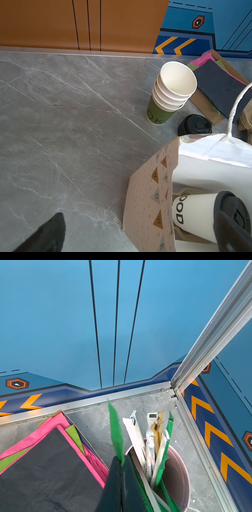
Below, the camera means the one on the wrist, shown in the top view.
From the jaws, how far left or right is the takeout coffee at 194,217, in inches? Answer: 4.1 inches to the right
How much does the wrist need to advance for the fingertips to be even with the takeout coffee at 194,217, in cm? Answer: 12.7 centimeters
